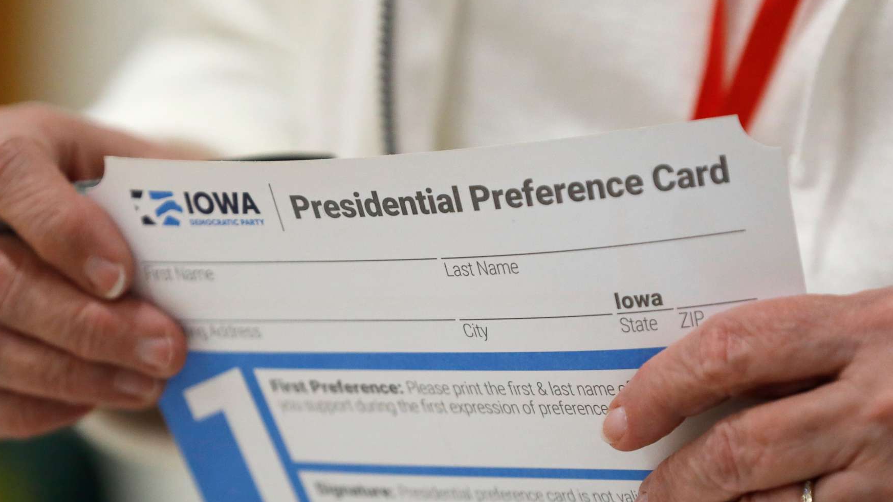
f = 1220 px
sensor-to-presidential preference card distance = 338 mm
